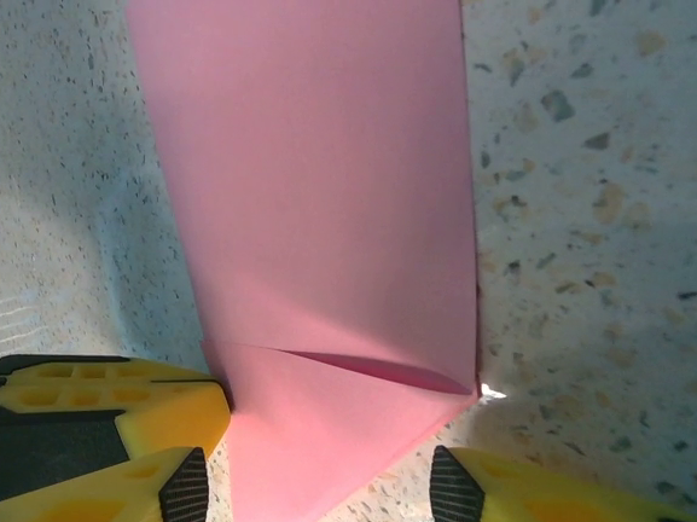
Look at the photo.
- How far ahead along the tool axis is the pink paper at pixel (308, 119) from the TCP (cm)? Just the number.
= 3.8
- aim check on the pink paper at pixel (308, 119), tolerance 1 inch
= no
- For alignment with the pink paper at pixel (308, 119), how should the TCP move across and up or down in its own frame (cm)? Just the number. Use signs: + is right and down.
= [-0.2, -6.1]
